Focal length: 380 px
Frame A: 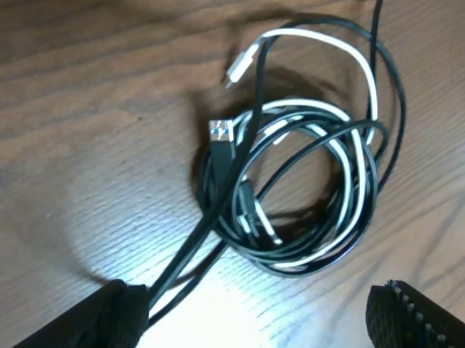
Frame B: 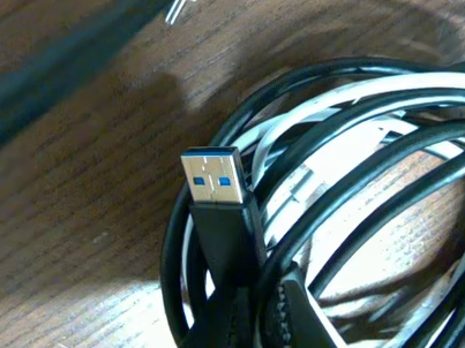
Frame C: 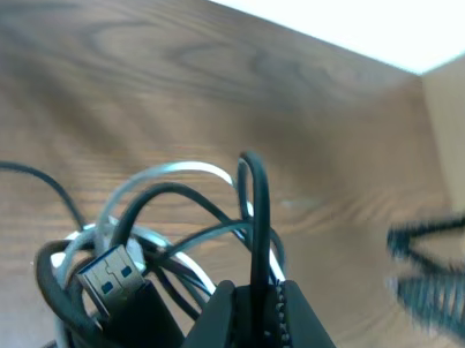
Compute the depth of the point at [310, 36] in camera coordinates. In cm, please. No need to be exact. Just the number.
68

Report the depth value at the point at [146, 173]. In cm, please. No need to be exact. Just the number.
43

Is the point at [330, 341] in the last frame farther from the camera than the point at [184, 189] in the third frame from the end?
no

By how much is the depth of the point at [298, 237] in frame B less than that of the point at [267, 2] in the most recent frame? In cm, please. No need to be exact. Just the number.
49

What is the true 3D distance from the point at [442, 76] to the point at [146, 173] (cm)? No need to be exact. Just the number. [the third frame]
78

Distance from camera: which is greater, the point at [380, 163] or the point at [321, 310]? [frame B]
point at [321, 310]

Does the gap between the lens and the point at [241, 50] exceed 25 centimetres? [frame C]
yes

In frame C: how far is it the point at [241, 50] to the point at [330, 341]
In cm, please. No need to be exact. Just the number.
55

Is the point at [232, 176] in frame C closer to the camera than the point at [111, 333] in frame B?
no

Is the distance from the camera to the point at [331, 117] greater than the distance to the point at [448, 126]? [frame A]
no

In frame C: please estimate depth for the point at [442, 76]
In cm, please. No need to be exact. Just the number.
87

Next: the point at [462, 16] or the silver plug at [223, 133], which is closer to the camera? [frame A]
silver plug at [223, 133]

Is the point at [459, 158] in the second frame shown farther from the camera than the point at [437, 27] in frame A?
no

